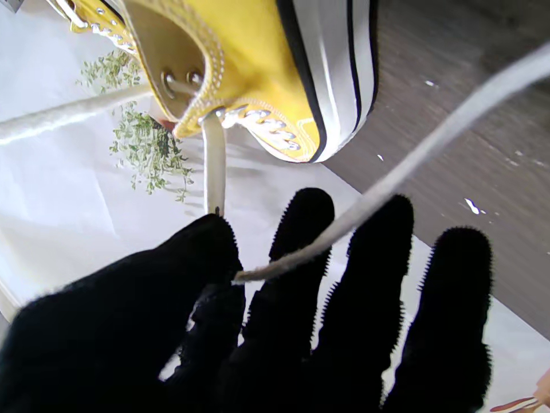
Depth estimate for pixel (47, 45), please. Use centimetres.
approx. 52.2 cm
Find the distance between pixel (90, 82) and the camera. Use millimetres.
approx. 519 mm
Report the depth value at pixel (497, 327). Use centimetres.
approx. 43.3 cm
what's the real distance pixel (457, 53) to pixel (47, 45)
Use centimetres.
approx. 66.0 cm
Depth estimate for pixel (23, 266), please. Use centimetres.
approx. 54.8 cm
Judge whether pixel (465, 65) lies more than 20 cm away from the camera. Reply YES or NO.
NO
